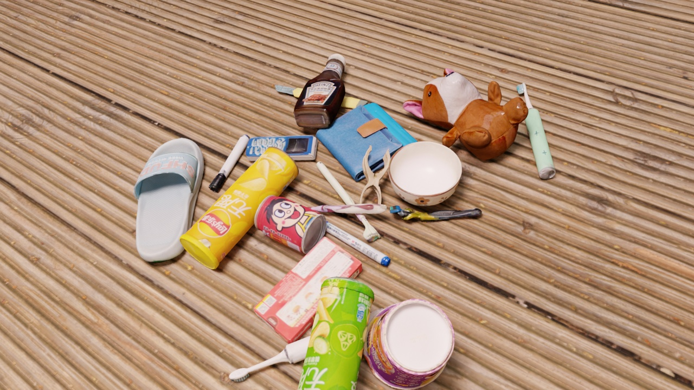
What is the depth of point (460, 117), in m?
0.784
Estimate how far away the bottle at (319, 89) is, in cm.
94.3
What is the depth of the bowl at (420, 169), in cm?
79.3
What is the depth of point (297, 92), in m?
0.964
